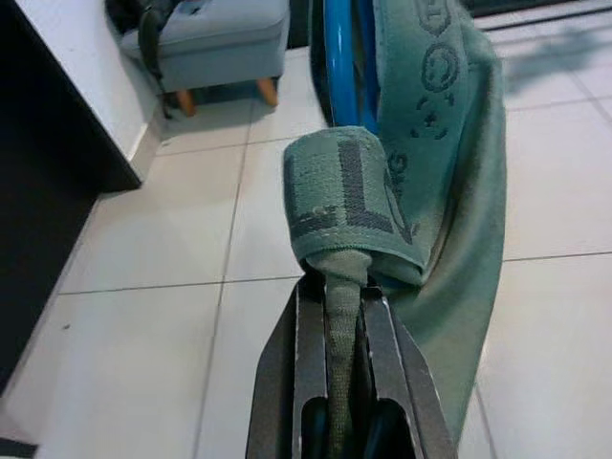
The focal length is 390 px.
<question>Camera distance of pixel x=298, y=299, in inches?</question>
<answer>3in</answer>
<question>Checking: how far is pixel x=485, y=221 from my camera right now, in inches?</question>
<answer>5in</answer>
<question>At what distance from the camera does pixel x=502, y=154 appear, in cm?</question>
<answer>15cm</answer>
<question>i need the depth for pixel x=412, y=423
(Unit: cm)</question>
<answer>7cm</answer>
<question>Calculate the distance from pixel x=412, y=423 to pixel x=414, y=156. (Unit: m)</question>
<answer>0.09m</answer>
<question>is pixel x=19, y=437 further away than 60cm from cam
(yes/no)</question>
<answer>Yes</answer>
